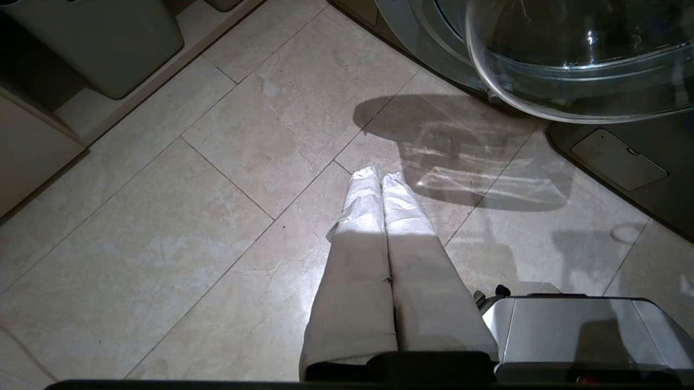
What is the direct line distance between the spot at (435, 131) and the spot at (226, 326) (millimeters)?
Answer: That's roughly 683 mm.
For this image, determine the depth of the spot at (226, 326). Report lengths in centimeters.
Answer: 76.6 cm.
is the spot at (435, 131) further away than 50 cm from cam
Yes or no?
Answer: yes
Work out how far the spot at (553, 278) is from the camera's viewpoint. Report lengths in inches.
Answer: Roughly 31.4 in.
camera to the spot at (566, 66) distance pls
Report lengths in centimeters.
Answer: The depth is 48.9 cm.
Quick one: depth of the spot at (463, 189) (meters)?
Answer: Looks like 0.868 m.
